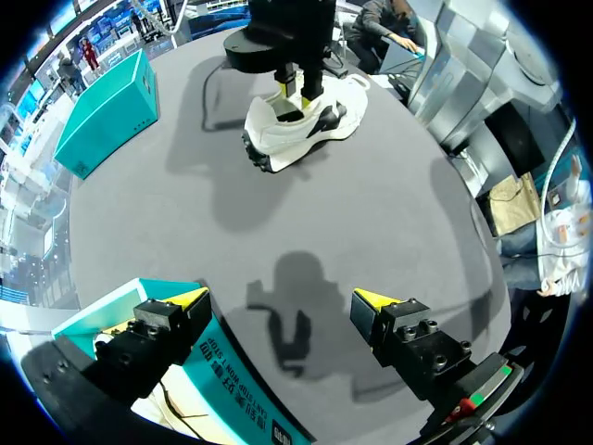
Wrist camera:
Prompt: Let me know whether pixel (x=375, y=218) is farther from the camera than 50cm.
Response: no

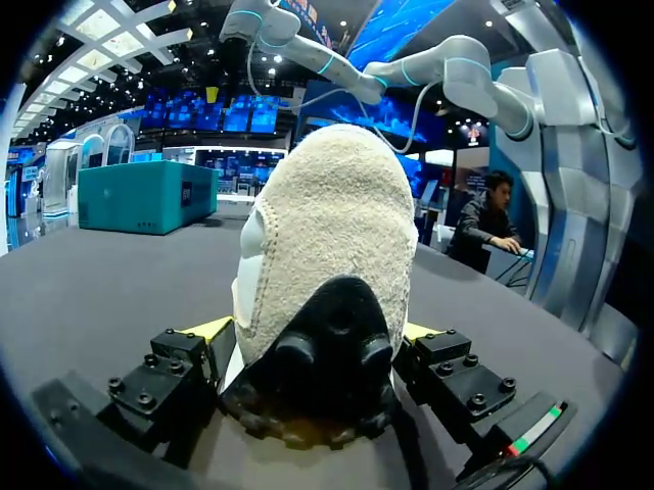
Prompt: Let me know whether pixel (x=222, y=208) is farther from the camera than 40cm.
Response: yes

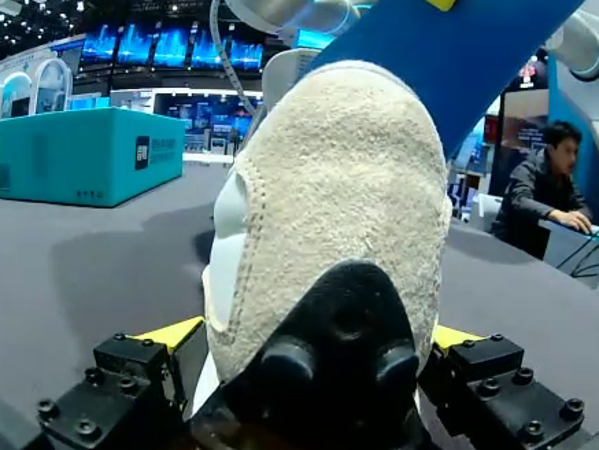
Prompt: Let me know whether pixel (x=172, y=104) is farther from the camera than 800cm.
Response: no

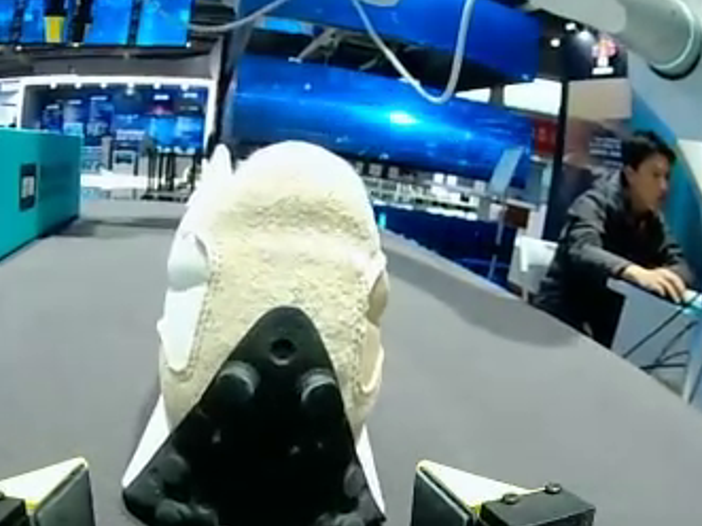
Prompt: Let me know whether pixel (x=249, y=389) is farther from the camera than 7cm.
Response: yes

